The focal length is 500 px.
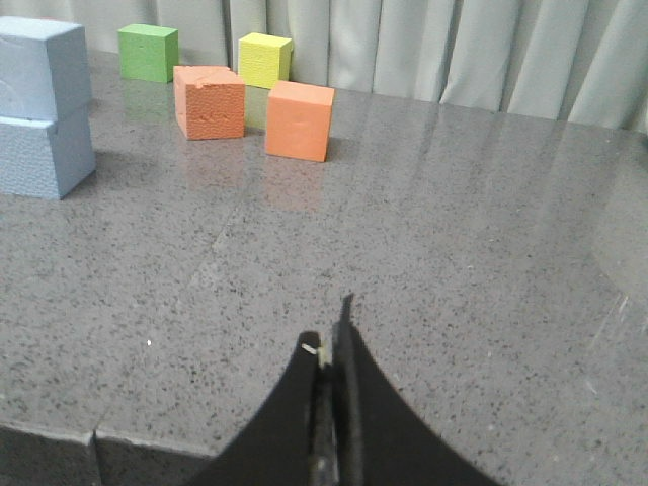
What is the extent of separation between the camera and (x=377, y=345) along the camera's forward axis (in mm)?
286

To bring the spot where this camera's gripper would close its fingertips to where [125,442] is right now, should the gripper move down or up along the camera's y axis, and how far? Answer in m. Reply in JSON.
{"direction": "down", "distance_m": 0.060}

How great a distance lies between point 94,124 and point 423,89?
459 mm

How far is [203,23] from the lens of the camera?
28.84 inches

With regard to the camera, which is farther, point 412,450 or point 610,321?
point 610,321

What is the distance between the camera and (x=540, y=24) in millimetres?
678

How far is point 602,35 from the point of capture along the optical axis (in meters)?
0.680

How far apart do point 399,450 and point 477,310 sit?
10.75 inches

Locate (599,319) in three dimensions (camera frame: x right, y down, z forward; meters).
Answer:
(0.185, 0.058, 0.333)

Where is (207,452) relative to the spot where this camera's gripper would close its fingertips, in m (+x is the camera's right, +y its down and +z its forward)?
(-0.052, 0.064, 0.101)

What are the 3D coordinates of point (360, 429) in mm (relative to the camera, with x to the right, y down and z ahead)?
(6, 29, 74)

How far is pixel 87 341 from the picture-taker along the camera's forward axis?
0.869 feet

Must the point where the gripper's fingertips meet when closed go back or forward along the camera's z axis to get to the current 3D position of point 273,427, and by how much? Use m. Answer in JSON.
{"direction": "back", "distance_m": 0.041}

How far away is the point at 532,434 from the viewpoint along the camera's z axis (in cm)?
24.5

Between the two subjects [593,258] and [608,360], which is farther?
[593,258]

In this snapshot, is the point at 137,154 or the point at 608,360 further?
the point at 137,154

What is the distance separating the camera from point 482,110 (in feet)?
2.421

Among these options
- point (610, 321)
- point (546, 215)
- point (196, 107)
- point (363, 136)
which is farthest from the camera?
point (363, 136)

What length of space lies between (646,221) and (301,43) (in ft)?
1.635

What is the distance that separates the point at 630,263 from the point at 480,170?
0.180 metres

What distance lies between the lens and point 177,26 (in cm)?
73.8

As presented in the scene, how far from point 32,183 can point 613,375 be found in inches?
16.19

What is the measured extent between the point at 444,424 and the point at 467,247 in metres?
0.178

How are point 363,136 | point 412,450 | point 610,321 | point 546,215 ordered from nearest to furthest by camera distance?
point 412,450 < point 610,321 < point 546,215 < point 363,136

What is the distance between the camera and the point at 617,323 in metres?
0.332

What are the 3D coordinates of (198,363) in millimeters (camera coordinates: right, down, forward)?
(-63, 69, 260)

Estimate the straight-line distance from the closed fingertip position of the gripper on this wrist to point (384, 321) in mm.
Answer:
194
